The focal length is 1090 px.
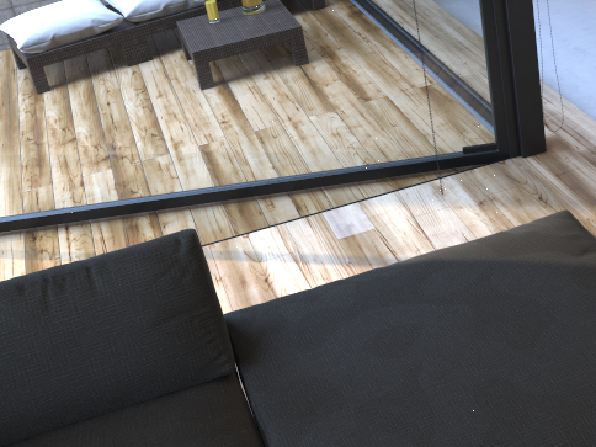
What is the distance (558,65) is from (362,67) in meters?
1.70

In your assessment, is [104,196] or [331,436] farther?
[104,196]

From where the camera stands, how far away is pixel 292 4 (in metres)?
3.89

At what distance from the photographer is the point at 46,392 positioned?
2.51m

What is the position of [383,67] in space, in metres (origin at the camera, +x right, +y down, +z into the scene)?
(0.31, -0.57, 3.98)

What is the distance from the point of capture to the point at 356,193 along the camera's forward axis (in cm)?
416

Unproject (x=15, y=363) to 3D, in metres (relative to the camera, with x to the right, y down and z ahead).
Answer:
(-0.61, 0.31, 2.50)

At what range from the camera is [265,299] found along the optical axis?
356 centimetres

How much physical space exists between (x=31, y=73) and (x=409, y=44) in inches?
54.0

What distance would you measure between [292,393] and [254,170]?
182 centimetres

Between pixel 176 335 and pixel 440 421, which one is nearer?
pixel 440 421

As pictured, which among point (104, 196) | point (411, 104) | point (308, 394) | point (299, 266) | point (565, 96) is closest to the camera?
point (308, 394)

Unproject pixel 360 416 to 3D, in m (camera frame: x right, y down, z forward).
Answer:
(0.14, 0.42, 2.37)

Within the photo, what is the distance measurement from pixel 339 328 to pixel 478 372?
16.2 inches

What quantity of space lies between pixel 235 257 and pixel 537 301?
1478 millimetres

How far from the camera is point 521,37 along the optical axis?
385 centimetres

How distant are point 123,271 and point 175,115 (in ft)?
5.50

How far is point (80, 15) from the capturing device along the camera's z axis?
396 centimetres

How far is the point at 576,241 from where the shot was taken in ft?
9.23

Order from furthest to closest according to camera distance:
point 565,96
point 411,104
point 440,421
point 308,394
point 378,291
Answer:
point 565,96
point 411,104
point 378,291
point 308,394
point 440,421

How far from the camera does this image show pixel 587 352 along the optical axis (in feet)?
7.80

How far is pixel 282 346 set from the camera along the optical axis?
2667 mm
